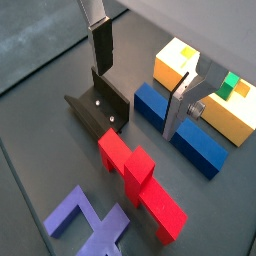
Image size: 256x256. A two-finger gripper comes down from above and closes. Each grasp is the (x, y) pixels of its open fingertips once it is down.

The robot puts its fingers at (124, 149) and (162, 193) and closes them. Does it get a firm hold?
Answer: Yes

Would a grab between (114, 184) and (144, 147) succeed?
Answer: Yes

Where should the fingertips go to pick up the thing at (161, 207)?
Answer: [[118, 190], [150, 154]]

